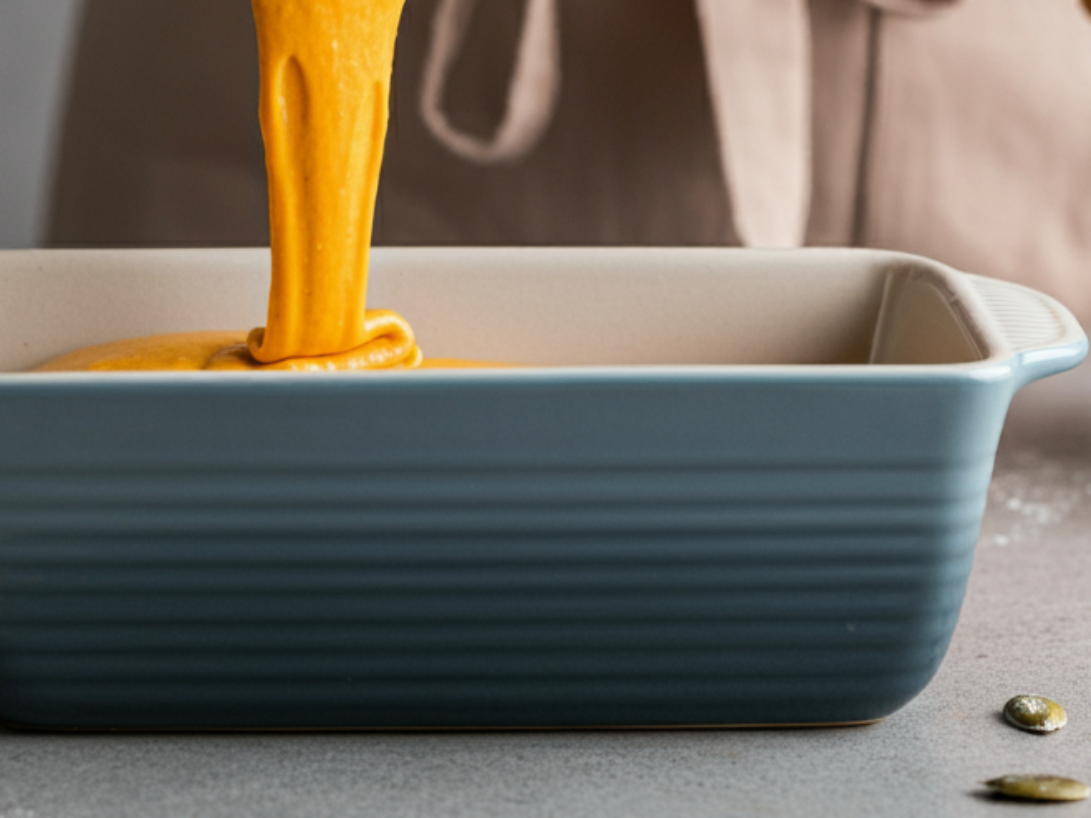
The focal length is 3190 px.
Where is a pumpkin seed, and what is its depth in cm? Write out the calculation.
Pixel: (1040, 787)
Endpoints: (985, 784), (1090, 790)
Size in pixels = √((1090 − 985)² + (790 − 784)²) = 105 px
Real size ≈ 2.0 cm
Distance = focal length × real size / size in pixels = 3190 × 2.0 / 105 = 60.8 cm
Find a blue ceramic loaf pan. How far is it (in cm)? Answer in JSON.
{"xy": [457, 494], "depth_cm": 62.2}
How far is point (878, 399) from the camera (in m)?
0.623
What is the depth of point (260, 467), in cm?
61.9
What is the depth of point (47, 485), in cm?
61.9
